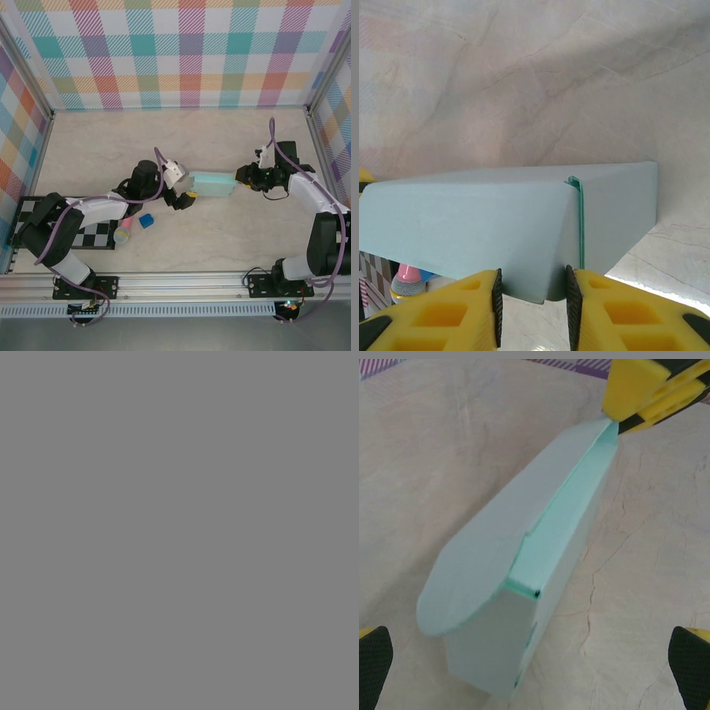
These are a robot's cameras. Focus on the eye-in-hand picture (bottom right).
Where do I need to move, side to side and up and down, to be pointing at the paper box at (517,549) in millimeters?

4 millimetres to the left and 30 millimetres up

How far does the hand have to reach forward to get level with the paper box at (517,549) in millimeters?

9 millimetres

